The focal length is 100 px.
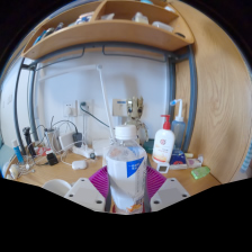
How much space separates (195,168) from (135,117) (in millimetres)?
331

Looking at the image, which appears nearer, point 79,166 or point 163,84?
point 79,166

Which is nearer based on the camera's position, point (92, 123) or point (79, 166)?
point (79, 166)

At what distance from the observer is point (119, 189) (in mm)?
103

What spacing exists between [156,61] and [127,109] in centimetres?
37.5

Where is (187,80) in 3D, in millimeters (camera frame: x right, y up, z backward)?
(303, 225, -382)

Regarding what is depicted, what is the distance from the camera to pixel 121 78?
465 mm

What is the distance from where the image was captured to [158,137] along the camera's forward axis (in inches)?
13.46

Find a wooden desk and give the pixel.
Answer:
(56,178)

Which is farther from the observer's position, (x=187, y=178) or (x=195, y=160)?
(x=195, y=160)

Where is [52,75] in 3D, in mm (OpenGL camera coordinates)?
(-343, 228, -305)

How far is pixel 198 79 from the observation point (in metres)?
0.304

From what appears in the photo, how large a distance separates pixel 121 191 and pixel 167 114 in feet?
1.768

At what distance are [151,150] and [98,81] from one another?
420 millimetres

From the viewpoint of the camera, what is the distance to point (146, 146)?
442 mm

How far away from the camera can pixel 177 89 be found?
0.479 meters

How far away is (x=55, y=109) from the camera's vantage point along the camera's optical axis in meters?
0.435

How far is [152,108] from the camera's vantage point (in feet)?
1.784
